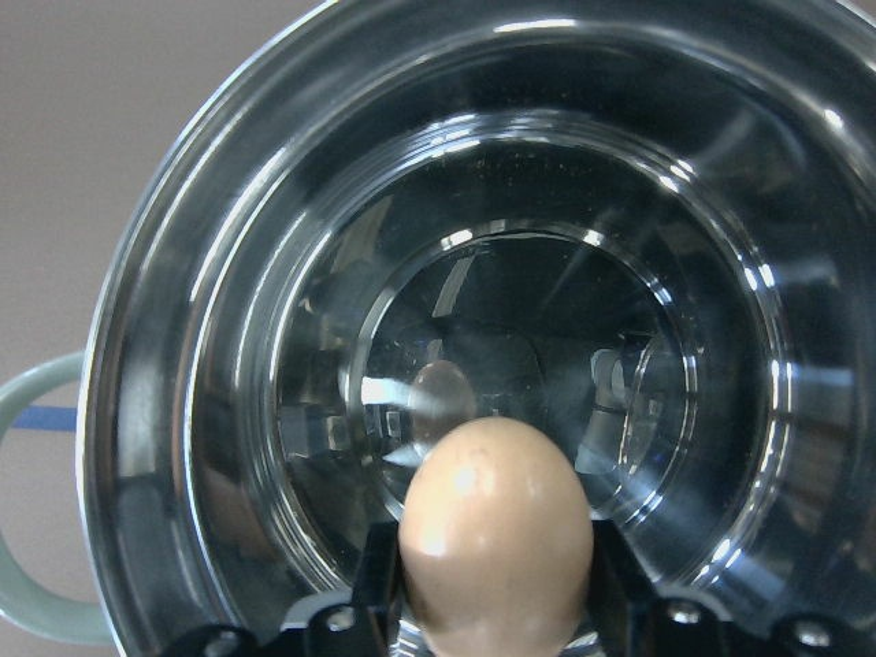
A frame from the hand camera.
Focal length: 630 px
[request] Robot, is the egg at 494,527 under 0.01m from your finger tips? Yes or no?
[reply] No
